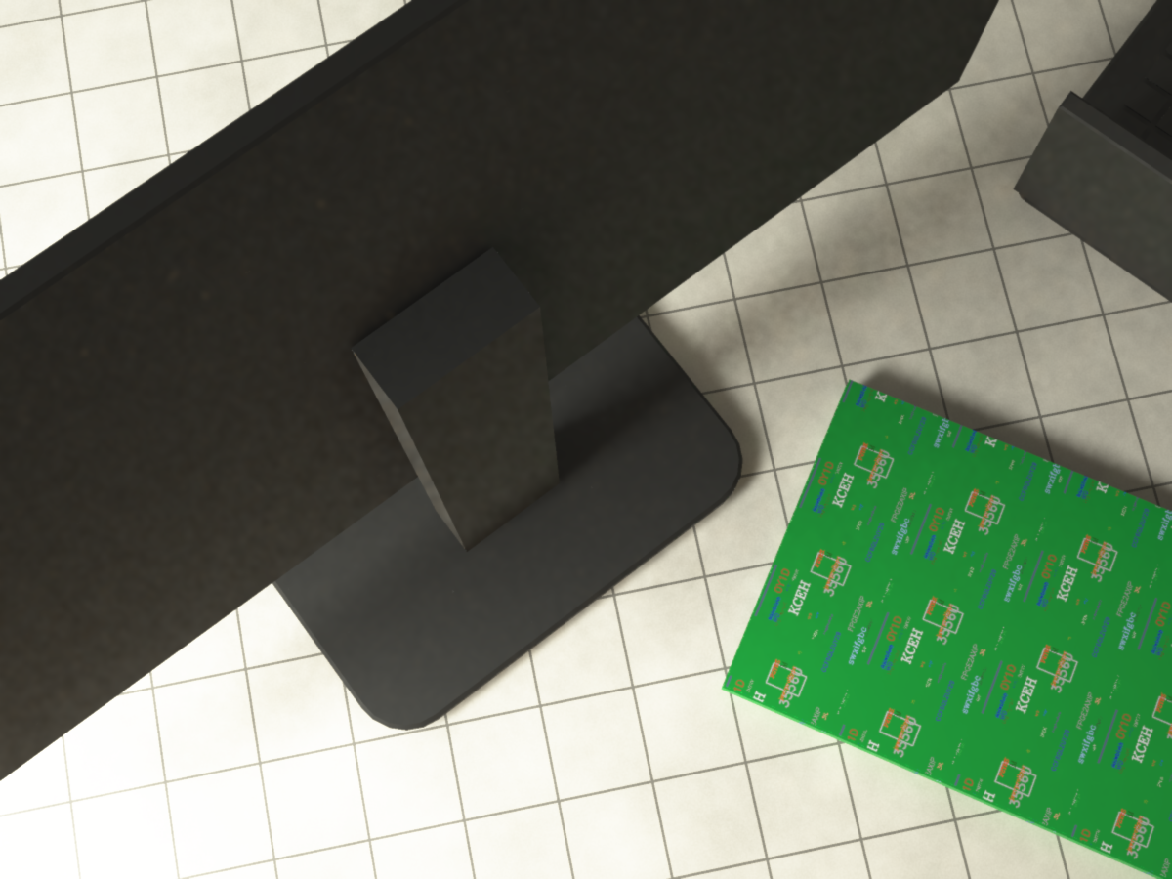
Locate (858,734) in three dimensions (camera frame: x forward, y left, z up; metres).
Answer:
(0.728, -0.126, -0.136)

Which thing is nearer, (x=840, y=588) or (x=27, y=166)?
(x=840, y=588)

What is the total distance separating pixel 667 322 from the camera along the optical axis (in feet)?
2.582

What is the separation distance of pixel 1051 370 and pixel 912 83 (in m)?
0.181

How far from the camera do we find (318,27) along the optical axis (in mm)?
826

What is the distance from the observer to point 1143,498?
2.509ft

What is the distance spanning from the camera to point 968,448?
759mm

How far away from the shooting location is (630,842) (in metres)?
0.729

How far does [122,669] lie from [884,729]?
1.114 ft

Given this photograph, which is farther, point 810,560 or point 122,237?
point 810,560

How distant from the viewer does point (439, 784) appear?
735 millimetres

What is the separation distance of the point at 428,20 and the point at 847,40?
25.1 cm

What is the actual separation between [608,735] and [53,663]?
0.891 feet

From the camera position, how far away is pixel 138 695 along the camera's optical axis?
2.447ft

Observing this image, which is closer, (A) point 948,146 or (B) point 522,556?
(B) point 522,556

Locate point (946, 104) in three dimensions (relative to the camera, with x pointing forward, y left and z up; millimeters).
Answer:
(813, -186, 172)

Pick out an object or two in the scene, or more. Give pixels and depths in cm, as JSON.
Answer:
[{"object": "monitor", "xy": [402, 314], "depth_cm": 49.5}]

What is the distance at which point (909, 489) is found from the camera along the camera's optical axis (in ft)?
2.476
